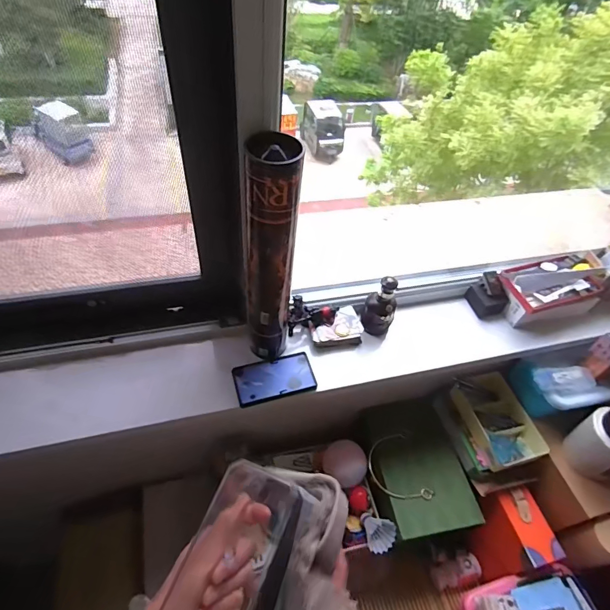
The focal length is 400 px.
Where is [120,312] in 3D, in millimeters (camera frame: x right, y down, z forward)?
(-337, 13, 731)

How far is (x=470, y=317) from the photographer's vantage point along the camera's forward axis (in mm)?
843

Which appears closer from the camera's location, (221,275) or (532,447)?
(221,275)

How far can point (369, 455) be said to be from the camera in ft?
2.88

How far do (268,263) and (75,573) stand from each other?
895mm

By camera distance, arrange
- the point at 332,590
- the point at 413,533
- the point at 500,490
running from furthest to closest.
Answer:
the point at 500,490, the point at 413,533, the point at 332,590

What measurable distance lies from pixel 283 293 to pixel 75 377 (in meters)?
0.42

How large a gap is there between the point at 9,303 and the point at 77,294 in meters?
0.11

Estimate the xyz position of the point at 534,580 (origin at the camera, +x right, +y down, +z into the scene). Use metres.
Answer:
(0.450, 0.541, 0.784)

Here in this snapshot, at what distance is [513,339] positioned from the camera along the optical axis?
2.658 ft

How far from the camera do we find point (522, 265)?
832mm

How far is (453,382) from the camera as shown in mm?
910

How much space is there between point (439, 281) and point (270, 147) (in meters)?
0.55

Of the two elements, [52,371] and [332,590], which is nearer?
[332,590]

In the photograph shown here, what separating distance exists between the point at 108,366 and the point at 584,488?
95.1 centimetres

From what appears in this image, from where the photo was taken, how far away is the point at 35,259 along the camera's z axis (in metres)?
0.81

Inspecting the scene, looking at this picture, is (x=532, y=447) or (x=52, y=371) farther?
(x=532, y=447)

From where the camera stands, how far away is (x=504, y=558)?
848 millimetres

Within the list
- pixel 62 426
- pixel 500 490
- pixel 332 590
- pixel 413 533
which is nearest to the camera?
pixel 332 590

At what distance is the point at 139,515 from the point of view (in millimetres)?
939

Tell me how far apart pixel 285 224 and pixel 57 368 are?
512 mm

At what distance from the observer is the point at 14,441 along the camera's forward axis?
0.68m

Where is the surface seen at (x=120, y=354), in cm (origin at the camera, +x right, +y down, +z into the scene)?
(-33.7, 9.0, 73.0)
